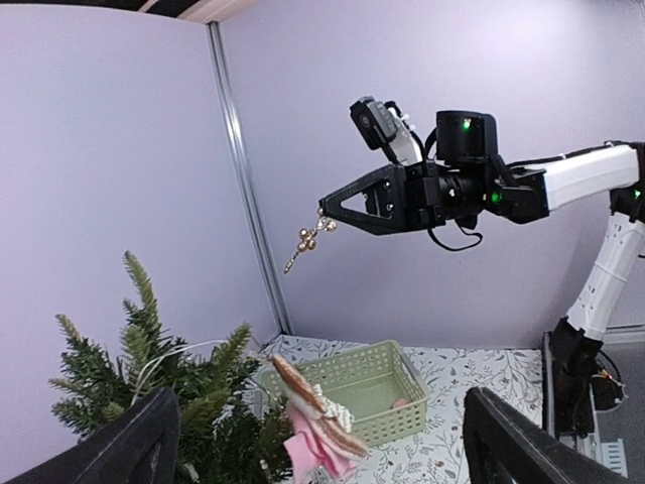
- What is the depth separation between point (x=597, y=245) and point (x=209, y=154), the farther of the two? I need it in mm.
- 283 millimetres
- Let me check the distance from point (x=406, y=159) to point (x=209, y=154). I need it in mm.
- 642 millimetres
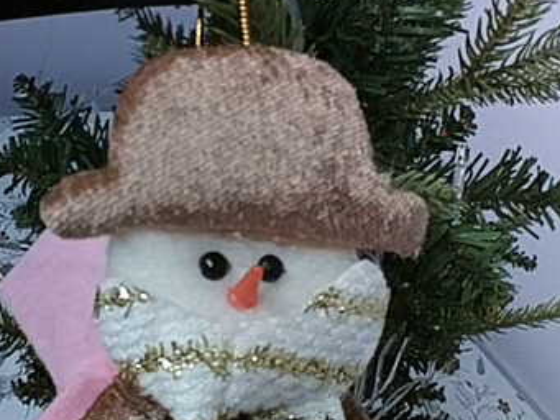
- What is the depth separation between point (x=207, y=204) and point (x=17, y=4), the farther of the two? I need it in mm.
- 49 millimetres
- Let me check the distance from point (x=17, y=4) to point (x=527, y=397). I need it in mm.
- 636 millimetres
